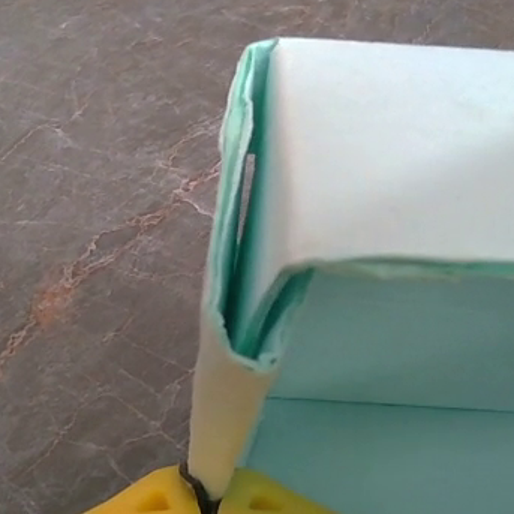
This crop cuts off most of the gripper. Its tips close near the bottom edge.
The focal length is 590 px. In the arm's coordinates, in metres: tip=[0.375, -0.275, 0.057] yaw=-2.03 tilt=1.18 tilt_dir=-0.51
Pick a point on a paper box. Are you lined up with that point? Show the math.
Paper box: at (450, 153)
Spot straight below the gripper: (209, 505)
Error right in the image: about 0.022 m
Error up in the image: about 0.020 m
Image right, in the arm's axes = (cos(yaw), sin(yaw)) = (cos(-2.03), sin(-2.03)) = (-0.443, -0.896)
Image up, in the arm's axes = (-sin(yaw), cos(yaw)) = (0.896, -0.443)
Move = error right * image right + error up * image up = 0.022 * (-0.443, -0.896) + 0.020 * (0.896, -0.443) = (0.008, -0.029) m
Goal = tip + move = (0.375, -0.275) + (0.008, -0.029) = (0.383, -0.304) m
Length of the move = sqrt(0.008^2 + (-0.029)^2) = 0.030 m
Lined up (within 0.02 m)? 0.030 >= 0.02, so no
